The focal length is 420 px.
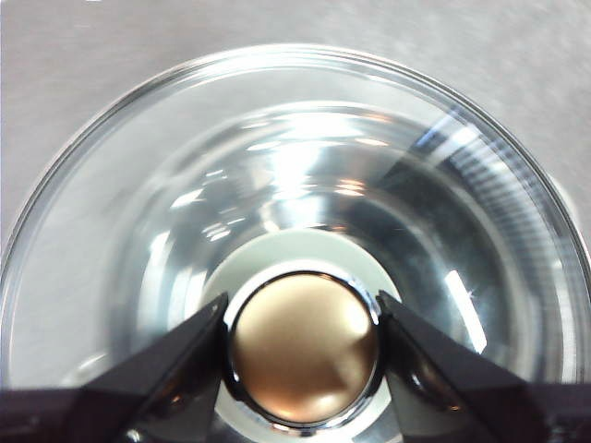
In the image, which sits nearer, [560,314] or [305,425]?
[305,425]

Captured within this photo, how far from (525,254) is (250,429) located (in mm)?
137

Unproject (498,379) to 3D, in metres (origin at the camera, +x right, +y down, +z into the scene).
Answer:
(0.037, 0.030, 0.079)

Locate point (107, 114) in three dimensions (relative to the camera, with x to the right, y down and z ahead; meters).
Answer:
(-0.075, -0.041, 0.162)

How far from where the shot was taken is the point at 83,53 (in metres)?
0.414

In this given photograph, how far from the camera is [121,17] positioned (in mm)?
424

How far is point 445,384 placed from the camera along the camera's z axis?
0.266ft

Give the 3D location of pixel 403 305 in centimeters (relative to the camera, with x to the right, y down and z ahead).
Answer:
(2.8, 2.4, 11.8)

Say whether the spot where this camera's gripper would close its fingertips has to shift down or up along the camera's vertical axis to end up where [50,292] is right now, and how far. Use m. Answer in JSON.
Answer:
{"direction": "down", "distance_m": 0.033}

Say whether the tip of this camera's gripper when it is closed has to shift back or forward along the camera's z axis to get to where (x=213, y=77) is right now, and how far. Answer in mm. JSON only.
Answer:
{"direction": "forward", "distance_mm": 45}

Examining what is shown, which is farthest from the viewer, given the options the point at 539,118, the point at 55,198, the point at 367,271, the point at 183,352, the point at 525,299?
the point at 539,118

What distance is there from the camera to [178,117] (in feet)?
1.263

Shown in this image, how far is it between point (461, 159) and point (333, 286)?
0.109 m

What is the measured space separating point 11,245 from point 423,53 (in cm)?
38.7

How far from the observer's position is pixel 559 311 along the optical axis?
0.177 meters

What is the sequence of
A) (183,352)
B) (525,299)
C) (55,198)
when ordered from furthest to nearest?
(525,299) → (55,198) → (183,352)

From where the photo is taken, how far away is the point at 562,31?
0.423 metres

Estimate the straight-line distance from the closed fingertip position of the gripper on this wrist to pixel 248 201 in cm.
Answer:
8.3

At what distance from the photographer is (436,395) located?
8.6 cm

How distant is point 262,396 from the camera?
104 millimetres

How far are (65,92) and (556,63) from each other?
0.479 metres

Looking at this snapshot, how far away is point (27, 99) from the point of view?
40.3 cm

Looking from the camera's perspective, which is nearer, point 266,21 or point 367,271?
point 367,271

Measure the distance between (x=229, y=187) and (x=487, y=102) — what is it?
310 mm

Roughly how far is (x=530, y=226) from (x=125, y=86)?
375mm

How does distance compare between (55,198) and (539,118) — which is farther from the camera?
(539,118)

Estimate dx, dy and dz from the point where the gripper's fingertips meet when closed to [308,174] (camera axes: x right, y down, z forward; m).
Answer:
(0.003, -0.049, 0.068)
